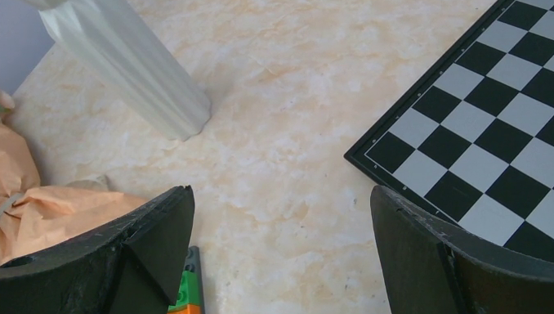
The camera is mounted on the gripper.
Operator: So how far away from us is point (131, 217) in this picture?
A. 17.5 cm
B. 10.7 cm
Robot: B
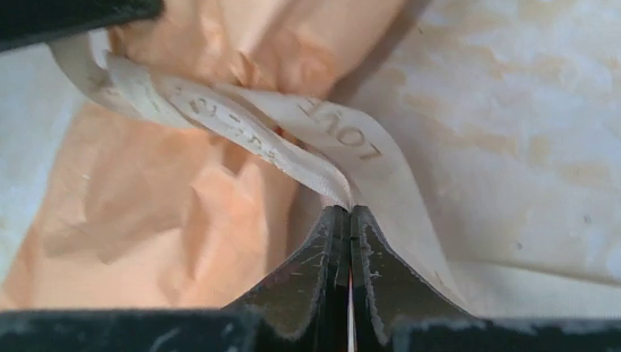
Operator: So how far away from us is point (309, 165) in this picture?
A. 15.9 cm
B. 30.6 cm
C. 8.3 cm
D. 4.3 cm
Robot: A
